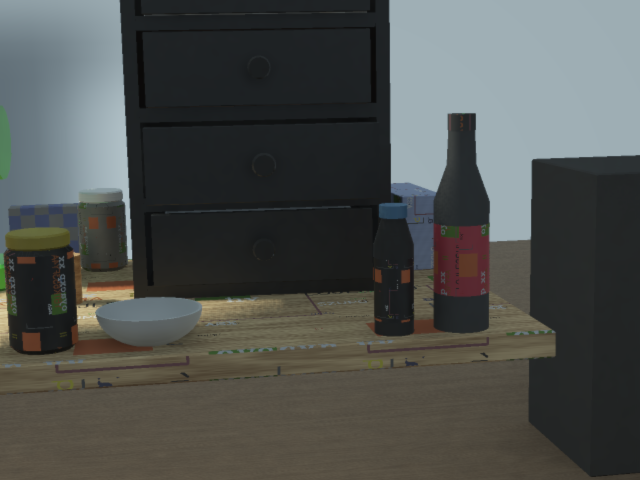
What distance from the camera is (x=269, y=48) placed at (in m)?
1.282

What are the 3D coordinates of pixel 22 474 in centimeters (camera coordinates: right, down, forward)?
(-76.7, 60.4, 274.6)

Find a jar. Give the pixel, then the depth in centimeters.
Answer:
(102, 229), 149.9 centimeters

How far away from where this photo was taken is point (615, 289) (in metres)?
2.583

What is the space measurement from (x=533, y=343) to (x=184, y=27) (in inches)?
21.81

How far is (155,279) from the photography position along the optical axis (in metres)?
1.314

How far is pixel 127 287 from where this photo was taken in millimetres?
1404

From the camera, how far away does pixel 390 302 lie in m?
1.120

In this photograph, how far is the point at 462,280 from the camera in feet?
3.689

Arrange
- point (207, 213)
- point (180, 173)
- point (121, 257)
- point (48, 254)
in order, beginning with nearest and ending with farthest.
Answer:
point (48, 254) < point (180, 173) < point (207, 213) < point (121, 257)

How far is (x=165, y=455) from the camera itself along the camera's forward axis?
9.387 ft

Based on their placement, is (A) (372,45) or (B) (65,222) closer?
(A) (372,45)

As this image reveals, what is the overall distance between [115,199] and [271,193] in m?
0.353

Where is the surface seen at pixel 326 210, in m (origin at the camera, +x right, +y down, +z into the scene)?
(0.008, -0.037, 1.320)

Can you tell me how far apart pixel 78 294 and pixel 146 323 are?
0.270 m

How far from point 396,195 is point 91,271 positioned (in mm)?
446

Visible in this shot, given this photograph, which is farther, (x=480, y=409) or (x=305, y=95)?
(x=480, y=409)

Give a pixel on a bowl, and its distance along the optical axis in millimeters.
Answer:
[149,328], 1071 millimeters

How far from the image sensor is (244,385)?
136.78 inches
